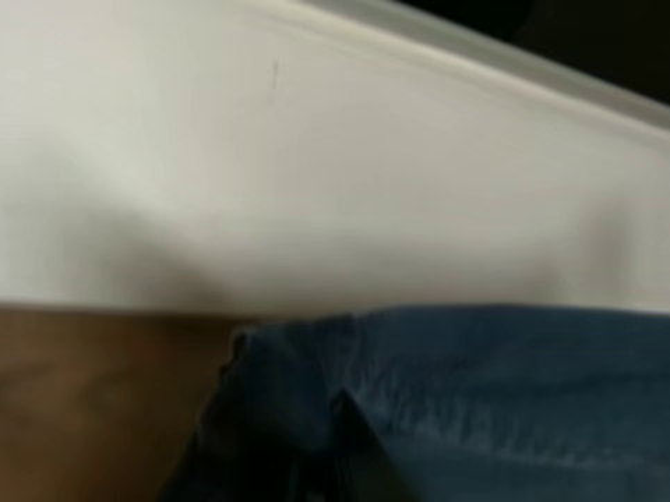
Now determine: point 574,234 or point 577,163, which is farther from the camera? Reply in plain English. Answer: Looks like point 574,234.
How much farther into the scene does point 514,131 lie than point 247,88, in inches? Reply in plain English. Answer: Depth difference is 3.4 inches.
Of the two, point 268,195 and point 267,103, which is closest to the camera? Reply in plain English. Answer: Should be point 267,103.
